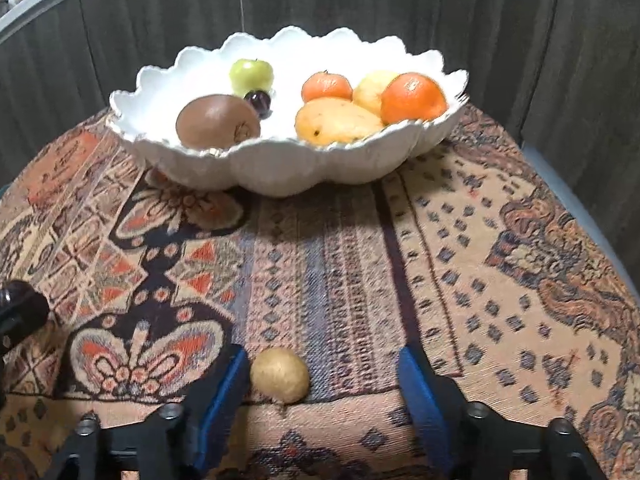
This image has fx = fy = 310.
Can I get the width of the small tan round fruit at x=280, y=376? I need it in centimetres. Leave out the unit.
2.4

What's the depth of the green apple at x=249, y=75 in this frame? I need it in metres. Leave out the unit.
0.252

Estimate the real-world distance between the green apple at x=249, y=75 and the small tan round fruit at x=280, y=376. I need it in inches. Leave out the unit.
10.6

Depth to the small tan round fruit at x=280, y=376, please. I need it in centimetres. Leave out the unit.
11.1

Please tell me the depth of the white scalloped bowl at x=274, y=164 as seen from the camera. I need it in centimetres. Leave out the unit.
13.4

